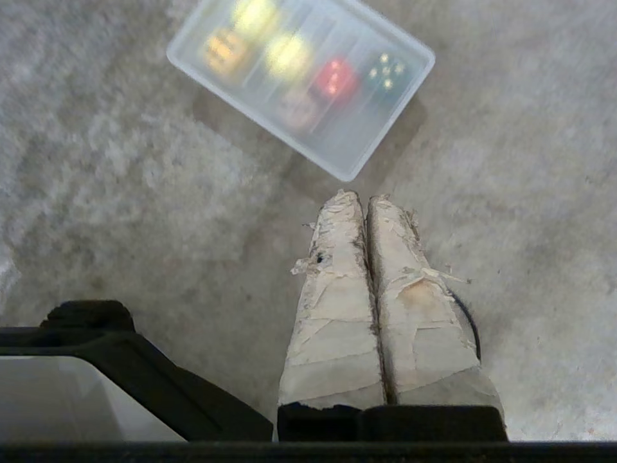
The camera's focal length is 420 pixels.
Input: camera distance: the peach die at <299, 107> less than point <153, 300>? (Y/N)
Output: Y
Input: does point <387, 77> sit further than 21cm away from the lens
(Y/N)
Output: Y
